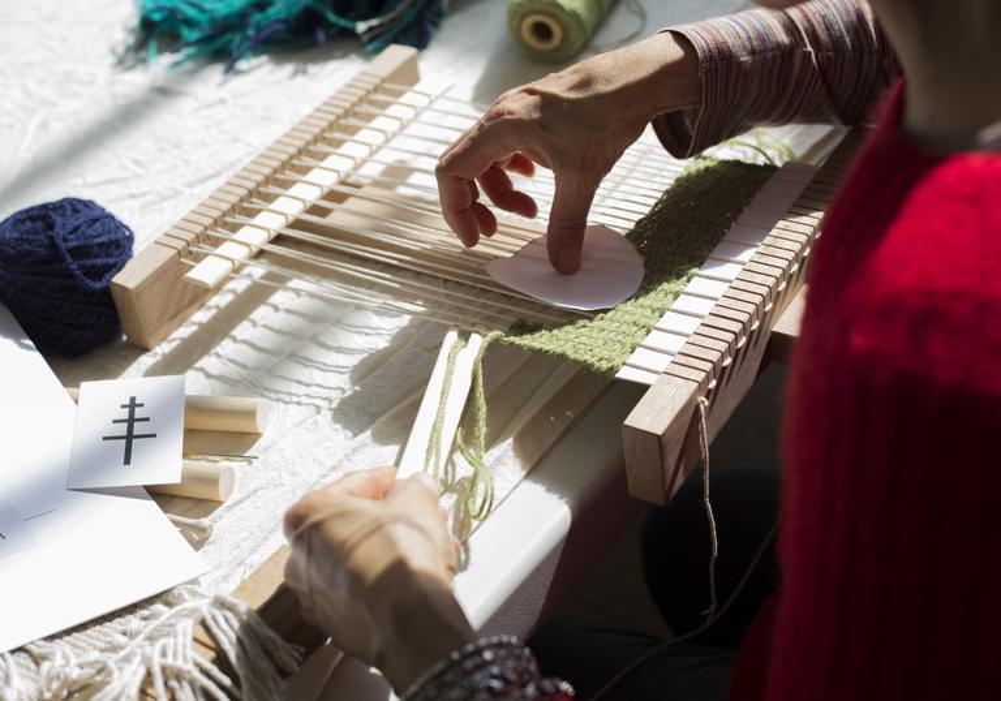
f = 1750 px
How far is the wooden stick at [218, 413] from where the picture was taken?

112.3 centimeters.

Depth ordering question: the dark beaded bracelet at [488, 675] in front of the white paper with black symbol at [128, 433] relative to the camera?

Yep.

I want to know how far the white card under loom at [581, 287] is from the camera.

115.7 centimeters.

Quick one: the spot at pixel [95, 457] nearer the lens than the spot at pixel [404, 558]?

Nope.

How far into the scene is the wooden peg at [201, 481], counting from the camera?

107.5 centimeters.

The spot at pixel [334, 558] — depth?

94.7 centimeters.

